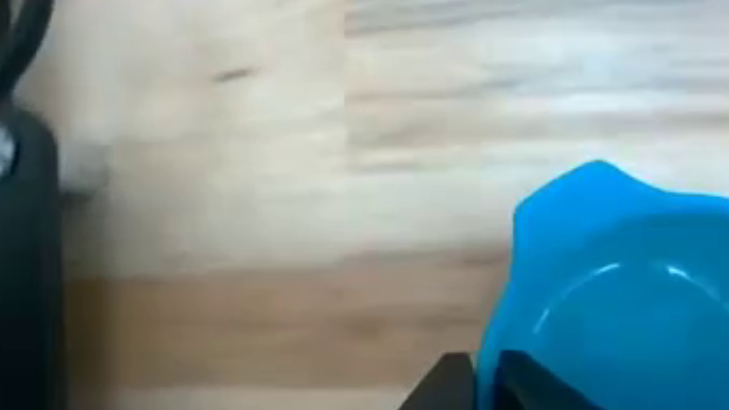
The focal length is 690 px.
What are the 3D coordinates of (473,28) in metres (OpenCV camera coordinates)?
(0.023, -0.037, 0.148)

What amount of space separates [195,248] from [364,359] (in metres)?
0.05

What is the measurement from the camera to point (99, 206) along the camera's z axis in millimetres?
178

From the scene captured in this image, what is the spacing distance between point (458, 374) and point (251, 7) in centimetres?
10.8

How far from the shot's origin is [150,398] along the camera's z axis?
0.555ft

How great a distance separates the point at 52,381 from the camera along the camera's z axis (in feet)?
0.44

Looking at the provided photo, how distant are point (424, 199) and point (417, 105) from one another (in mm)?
20

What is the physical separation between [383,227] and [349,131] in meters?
0.02

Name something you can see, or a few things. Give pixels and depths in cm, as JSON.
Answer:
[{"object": "light blue cup", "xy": [702, 374], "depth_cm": 11.7}]

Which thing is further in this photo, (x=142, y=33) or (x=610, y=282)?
(x=142, y=33)

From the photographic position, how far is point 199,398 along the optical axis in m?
0.16

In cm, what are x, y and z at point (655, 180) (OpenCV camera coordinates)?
(5.7, -0.5, 13.3)

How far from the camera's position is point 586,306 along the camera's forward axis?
0.402ft

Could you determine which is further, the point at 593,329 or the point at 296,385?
the point at 296,385

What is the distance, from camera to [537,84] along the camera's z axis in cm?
14.3

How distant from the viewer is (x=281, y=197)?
0.529 ft

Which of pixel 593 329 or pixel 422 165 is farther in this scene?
pixel 422 165

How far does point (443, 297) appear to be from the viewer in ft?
0.48
